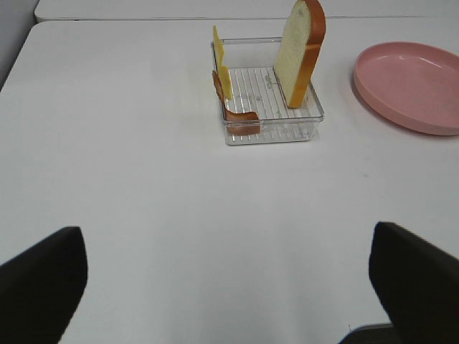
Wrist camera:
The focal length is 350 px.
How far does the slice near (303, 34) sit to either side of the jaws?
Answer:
Approximately 10.5 cm right.
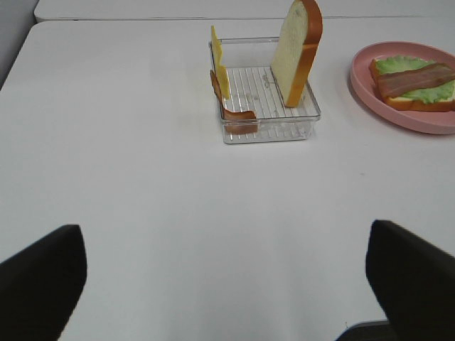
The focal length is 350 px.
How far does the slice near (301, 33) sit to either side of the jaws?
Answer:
Approximately 10.5 cm right.
